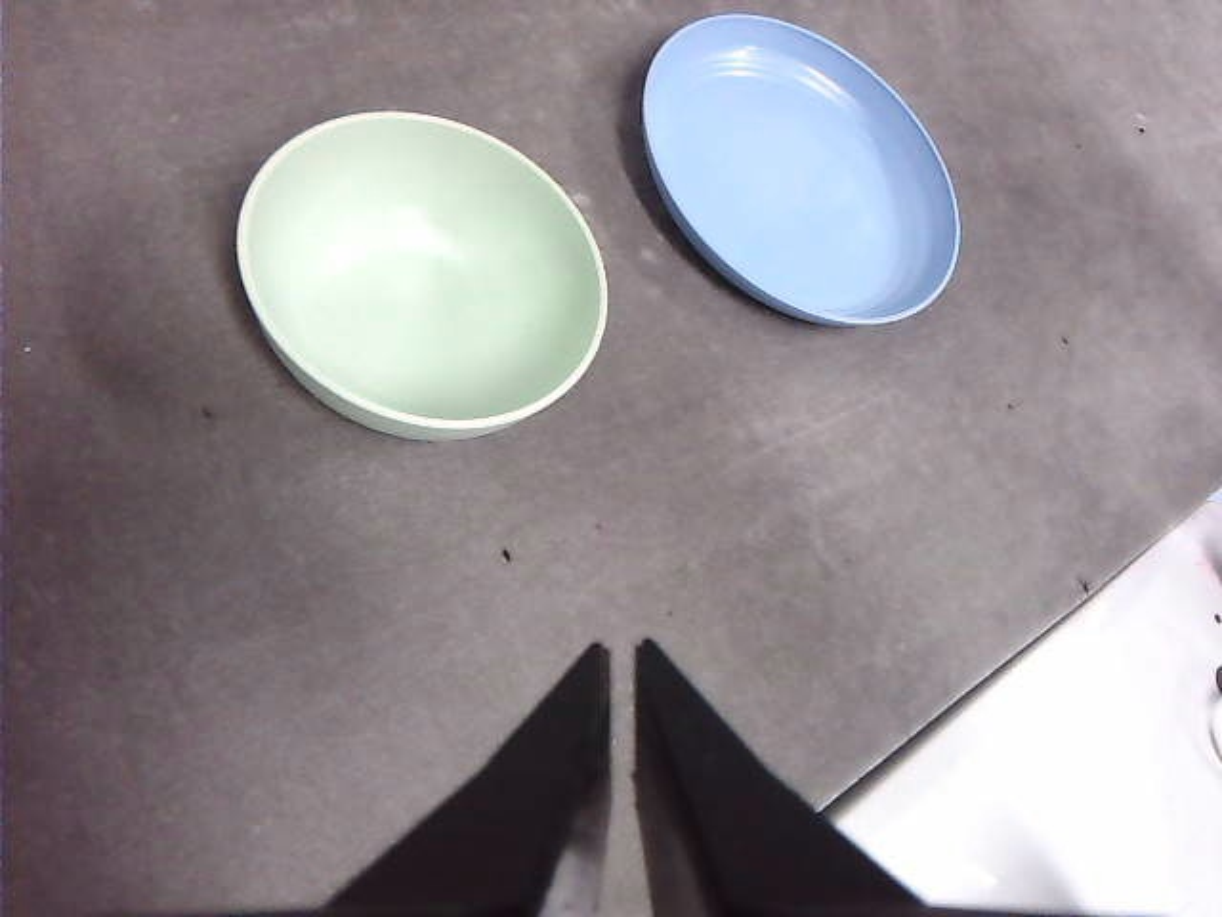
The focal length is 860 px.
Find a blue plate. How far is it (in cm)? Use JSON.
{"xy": [802, 169], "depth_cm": 50.4}
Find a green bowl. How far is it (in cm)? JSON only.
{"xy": [421, 272], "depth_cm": 37.6}
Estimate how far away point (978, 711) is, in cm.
41.6
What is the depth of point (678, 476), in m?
0.399
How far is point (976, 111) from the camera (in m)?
0.605
